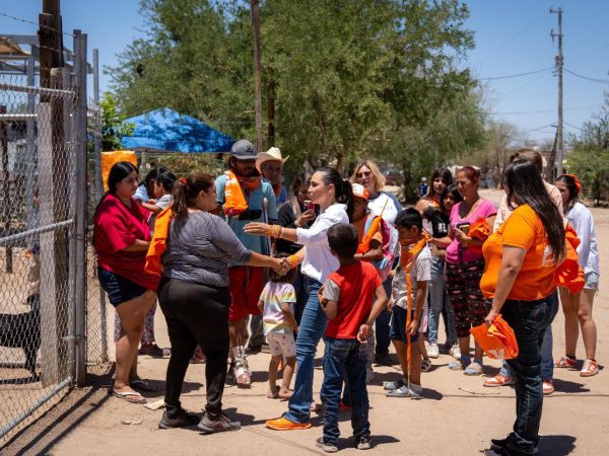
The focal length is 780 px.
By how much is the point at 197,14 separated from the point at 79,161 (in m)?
21.6

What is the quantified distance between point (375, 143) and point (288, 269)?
30490mm

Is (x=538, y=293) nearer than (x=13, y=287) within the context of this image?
Yes

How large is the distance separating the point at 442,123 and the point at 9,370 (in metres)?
41.2

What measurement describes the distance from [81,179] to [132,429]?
207 cm

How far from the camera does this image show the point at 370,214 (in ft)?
21.3

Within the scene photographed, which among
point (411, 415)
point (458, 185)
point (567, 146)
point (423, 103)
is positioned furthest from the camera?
point (567, 146)

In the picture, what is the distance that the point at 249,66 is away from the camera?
24931 mm

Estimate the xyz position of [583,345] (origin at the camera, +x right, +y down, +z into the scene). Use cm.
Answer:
(301, 127, 853)

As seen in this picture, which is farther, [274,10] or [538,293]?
[274,10]

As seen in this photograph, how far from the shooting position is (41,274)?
6291 mm

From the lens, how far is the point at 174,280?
522 centimetres

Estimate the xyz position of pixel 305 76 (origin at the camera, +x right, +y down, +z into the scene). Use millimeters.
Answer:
(14, -4380, 22659)

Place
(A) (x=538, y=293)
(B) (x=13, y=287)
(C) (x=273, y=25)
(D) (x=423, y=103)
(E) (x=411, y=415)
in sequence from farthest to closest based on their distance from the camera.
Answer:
(D) (x=423, y=103)
(C) (x=273, y=25)
(B) (x=13, y=287)
(E) (x=411, y=415)
(A) (x=538, y=293)

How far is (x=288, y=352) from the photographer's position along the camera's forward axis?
20.4 feet

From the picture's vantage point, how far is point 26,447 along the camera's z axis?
5.02 metres

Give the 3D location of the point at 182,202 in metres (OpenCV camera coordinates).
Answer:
(-0.83, -0.17, 5.29)

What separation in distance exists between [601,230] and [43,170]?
2453cm

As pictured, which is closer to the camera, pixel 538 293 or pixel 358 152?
pixel 538 293

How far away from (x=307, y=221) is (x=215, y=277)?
47.7 inches

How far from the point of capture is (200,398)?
631 centimetres

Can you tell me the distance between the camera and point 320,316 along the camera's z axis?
5.38 m

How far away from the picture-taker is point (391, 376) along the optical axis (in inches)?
281
